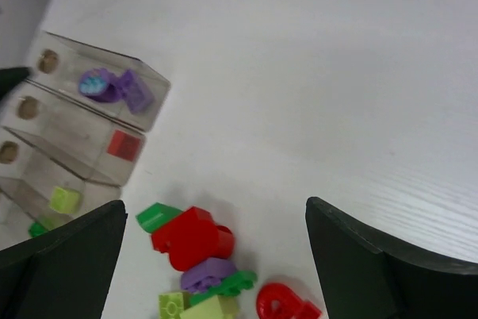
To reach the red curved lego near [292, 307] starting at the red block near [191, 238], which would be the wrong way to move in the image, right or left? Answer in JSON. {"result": "left"}
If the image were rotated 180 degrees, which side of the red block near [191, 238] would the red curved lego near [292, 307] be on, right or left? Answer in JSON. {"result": "left"}
